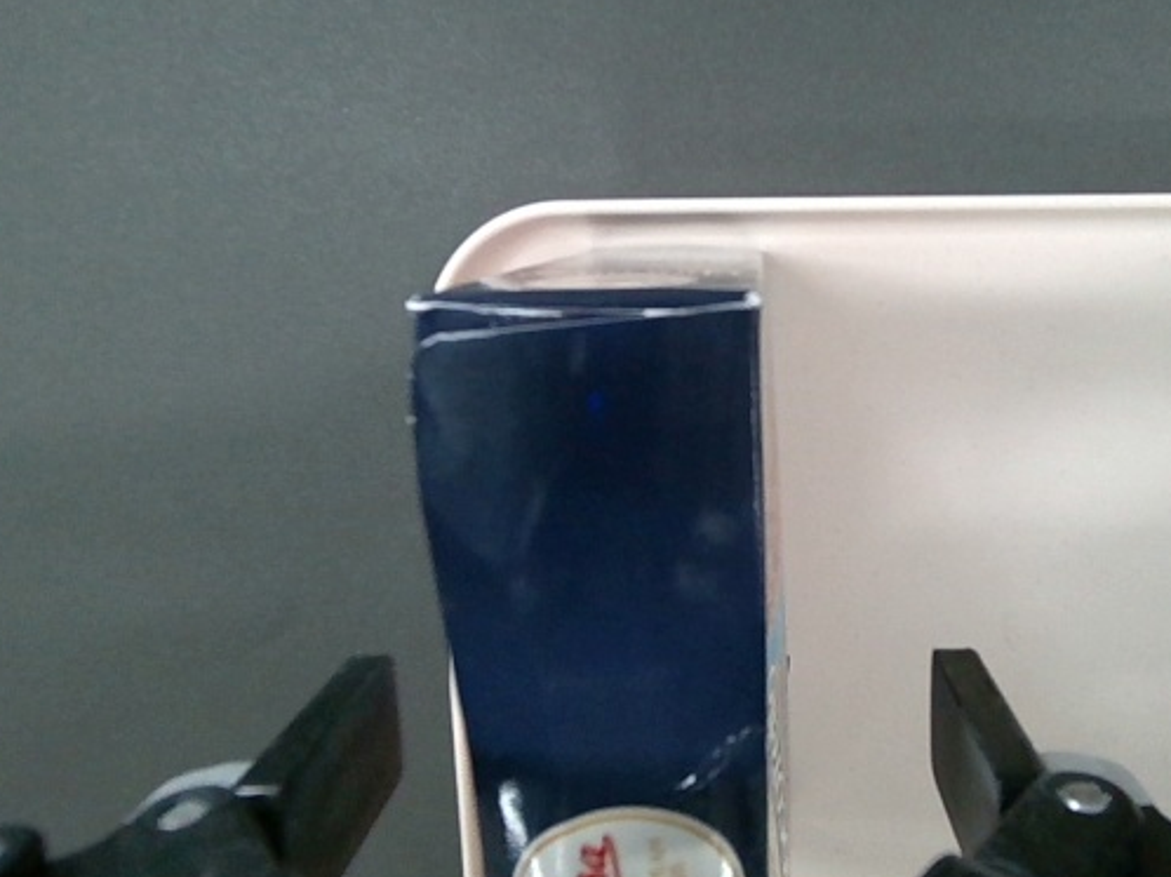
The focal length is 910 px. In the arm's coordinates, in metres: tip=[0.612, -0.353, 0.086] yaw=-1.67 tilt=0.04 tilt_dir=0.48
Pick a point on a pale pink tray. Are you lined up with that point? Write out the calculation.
Pale pink tray: at (1094, 443)
Going straight down, the gripper lands at: (656, 652)
Error right in the picture ≈ 0.103 m
Error up in the picture ≈ 0.022 m
Picture right, in the arm's axes = (cos(yaw), sin(yaw)) = (cos(-1.67), sin(-1.67)) = (-0.099, -0.995)
Picture up, in the arm's axes = (-sin(yaw), cos(yaw)) = (0.995, -0.099)
Move = error right * picture right + error up * picture up = 0.103 * (-0.099, -0.995) + 0.022 * (0.995, -0.099) = (0.012, -0.105) m
New position = tip + move = (0.612, -0.353) + (0.012, -0.105) = (0.624, -0.458) m
Distance to move = sqrt(0.012^2 + (-0.105)^2) = 0.106 m
Lined up (within 0.02 m)? 0.106 >= 0.02, so no
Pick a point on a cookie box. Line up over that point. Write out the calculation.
Cookie box: at (596, 560)
Going straight down, the gripper lands at: (656, 652)
Error right in the picture ≈ -0.007 m
Error up in the picture ≈ 0.024 m
Picture right, in the arm's axes = (cos(yaw), sin(yaw)) = (cos(-1.67), sin(-1.67)) = (-0.099, -0.995)
Picture up, in the arm's axes = (-sin(yaw), cos(yaw)) = (0.995, -0.099)
Move = error right * picture right + error up * picture up = -0.007 * (-0.099, -0.995) + 0.024 * (0.995, -0.099) = (0.025, 0.005) m
New position = tip + move = (0.612, -0.353) + (0.025, 0.005) = (0.637, -0.348) m
Distance to move = sqrt(0.025^2 + 0.005^2) = 0.025 m
Lined up before moving (within 0.02 m)? 0.025 >= 0.02, so no
